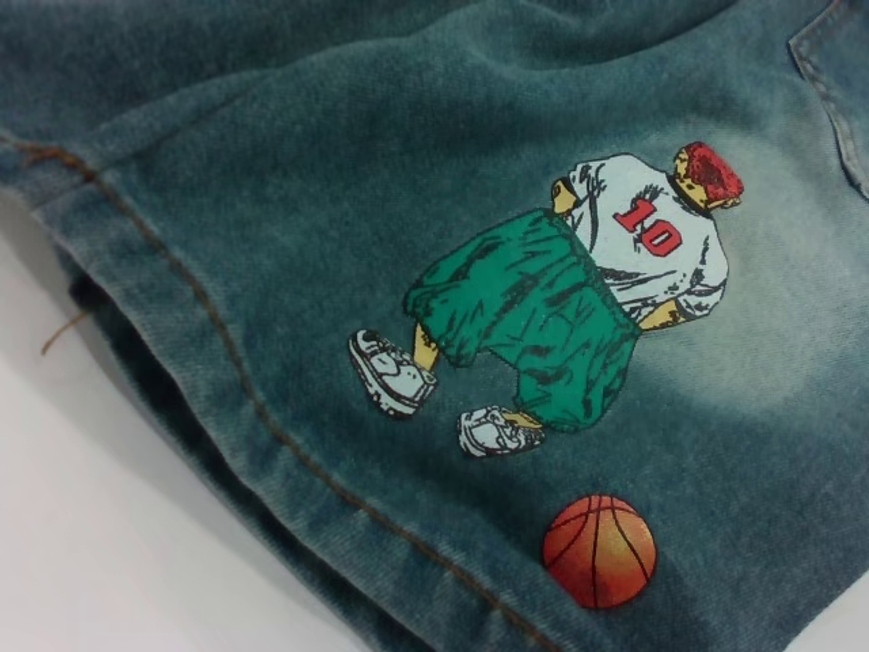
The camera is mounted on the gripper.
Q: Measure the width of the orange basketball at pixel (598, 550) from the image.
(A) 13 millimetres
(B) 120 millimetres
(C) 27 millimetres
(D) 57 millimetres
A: C
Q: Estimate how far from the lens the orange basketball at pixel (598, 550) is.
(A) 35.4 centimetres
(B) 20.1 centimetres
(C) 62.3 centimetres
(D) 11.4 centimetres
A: B
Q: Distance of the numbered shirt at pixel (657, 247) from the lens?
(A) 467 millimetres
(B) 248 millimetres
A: B
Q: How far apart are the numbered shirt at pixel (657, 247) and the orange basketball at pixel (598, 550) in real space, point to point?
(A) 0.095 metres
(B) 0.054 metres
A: A
